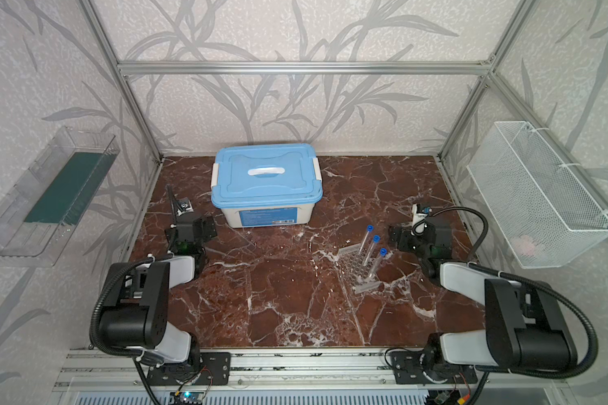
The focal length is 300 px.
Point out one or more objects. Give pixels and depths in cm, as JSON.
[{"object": "clear acrylic test tube rack", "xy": [364, 278], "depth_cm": 90.0}, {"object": "pink item in basket", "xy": [525, 244], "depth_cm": 74.0}, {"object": "white wire mesh basket", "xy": [544, 202], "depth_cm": 64.7}]
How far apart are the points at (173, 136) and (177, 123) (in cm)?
7.3
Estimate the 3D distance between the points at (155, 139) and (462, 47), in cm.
113.8
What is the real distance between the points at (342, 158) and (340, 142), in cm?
6.6
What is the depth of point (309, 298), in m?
0.87
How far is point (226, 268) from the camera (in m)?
0.93
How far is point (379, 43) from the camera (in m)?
0.93
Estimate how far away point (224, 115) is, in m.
1.13
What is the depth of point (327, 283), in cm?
89.9
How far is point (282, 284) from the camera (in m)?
0.89
